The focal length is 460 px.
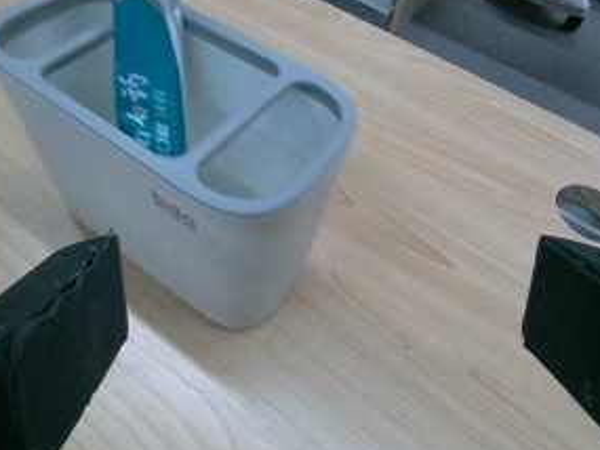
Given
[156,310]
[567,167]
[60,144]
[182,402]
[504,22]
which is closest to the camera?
[60,144]

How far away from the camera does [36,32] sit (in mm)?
198

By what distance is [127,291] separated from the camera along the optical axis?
24.5 centimetres

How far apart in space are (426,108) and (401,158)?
62 mm

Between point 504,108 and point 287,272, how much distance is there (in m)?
0.260

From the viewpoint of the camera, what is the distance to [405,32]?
1437 mm

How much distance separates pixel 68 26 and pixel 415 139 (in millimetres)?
235

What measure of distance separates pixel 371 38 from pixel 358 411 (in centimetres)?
31.4

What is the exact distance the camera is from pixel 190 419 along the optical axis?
0.694ft

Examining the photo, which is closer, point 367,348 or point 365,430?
point 365,430

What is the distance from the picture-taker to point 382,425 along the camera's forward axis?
22.2 centimetres

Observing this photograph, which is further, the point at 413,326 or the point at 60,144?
the point at 413,326

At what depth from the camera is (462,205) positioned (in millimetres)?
309

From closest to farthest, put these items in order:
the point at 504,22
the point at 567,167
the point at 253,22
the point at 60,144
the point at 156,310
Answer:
1. the point at 60,144
2. the point at 156,310
3. the point at 567,167
4. the point at 253,22
5. the point at 504,22

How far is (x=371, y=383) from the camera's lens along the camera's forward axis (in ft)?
0.762

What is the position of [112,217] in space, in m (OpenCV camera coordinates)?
(-0.090, -0.003, 0.215)

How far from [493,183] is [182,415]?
25.1cm

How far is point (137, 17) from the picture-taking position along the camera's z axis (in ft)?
0.561

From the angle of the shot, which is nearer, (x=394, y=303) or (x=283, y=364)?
(x=283, y=364)

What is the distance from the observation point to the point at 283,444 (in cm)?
21.1

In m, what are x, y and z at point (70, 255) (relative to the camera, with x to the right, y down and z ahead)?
(-0.040, 0.005, 0.079)

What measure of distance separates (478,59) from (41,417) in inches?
61.30

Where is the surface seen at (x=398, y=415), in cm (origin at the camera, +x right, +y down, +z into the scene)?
(4.9, 9.4, 22.5)
